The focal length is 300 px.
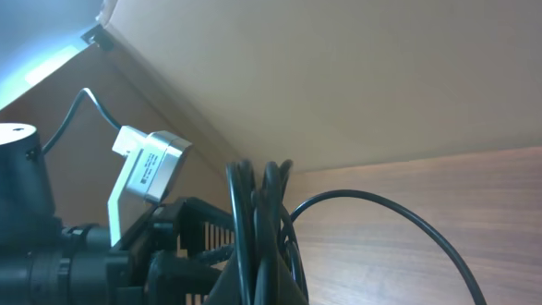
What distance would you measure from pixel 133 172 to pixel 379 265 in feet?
1.717

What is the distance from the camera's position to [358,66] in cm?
62.1

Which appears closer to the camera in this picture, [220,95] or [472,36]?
[472,36]

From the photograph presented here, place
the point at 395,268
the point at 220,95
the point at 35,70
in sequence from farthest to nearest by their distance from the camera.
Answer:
the point at 35,70, the point at 220,95, the point at 395,268

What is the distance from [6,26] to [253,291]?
2.713 meters

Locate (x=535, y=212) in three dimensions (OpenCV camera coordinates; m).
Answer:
(0.396, 0.089, 0.465)

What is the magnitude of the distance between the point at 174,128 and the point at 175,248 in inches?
34.02

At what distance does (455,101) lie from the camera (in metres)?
0.573

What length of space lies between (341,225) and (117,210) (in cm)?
60.8

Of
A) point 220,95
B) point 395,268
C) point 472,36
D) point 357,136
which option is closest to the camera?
point 472,36

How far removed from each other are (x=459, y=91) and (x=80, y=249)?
61.9 cm

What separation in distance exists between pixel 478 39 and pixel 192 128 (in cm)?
84.9

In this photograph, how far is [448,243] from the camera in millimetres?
495

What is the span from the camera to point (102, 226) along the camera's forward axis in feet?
0.676

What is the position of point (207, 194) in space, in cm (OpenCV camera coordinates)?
(-23.0, 15.1, 107.0)

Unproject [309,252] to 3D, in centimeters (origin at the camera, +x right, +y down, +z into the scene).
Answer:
(9.1, 23.7, 71.4)

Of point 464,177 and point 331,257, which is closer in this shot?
point 464,177

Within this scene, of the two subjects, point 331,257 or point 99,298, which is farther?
point 331,257

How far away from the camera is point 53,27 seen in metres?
2.080

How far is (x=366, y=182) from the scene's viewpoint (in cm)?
76.6

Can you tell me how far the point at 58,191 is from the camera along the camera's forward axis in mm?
831

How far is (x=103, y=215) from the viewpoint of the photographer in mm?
882

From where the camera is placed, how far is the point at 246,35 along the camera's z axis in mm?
710
